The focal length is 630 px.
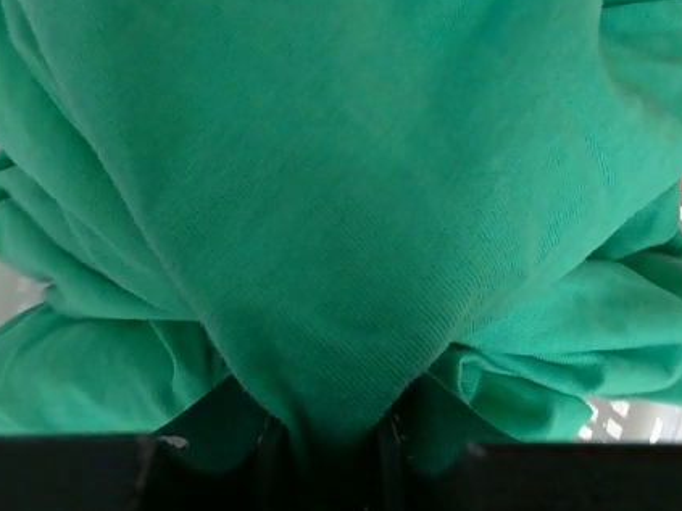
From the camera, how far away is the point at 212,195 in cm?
9.2

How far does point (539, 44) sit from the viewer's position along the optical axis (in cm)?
10.1

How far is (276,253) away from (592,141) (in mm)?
59

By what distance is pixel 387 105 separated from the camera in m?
0.094

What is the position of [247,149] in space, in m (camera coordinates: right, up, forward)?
(-0.014, 0.016, 0.092)

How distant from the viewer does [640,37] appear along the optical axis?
4.93 inches

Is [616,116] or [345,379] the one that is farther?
[616,116]

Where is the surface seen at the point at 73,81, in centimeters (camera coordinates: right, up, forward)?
(-3.9, 2.6, 9.2)

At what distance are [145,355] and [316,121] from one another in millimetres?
79

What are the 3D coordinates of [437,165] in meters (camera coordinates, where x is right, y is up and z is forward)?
(0.015, 0.014, 0.095)

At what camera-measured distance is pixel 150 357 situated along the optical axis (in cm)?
14.4

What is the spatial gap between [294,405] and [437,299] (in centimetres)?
2.5

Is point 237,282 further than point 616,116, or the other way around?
point 616,116

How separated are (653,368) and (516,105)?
10.7 centimetres

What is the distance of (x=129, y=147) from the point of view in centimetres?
9.3

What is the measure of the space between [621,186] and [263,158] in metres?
0.066

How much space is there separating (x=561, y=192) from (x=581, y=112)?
0.56 inches

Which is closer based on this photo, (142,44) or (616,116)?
(142,44)

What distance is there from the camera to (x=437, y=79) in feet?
0.321

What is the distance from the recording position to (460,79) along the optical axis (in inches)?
3.90

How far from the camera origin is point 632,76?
0.120m
